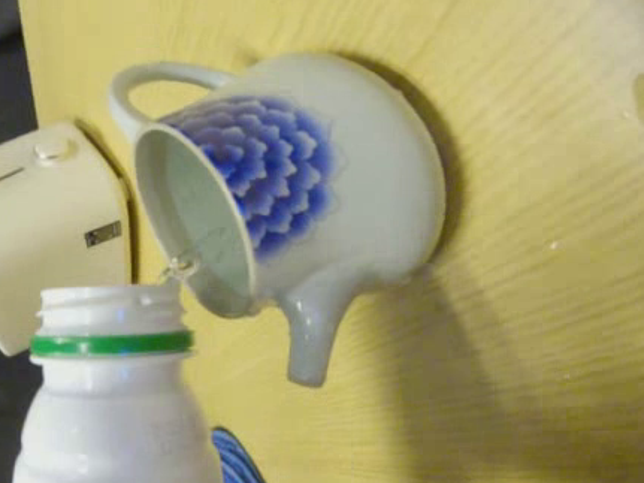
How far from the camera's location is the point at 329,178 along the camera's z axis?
0.105 m

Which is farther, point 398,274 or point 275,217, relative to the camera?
point 398,274

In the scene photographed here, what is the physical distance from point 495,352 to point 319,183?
0.279ft

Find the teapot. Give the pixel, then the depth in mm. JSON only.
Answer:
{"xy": [293, 181], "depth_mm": 100}

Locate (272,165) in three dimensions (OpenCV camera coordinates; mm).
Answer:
(-9, -18, 98)

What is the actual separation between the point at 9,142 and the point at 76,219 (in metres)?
0.107

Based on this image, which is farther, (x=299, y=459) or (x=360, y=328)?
(x=299, y=459)

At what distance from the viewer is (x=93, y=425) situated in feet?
0.263

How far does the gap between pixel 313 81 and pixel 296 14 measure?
1.79 inches

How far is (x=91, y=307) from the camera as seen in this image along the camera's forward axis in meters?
0.088

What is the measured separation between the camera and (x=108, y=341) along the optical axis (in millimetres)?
85

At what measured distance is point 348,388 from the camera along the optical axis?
0.727 ft

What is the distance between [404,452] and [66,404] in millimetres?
164

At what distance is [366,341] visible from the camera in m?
0.199

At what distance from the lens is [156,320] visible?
93 millimetres

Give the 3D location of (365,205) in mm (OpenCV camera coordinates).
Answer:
(10, -9, 111)

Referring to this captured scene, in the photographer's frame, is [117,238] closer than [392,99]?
No

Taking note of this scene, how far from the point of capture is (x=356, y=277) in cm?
11.7
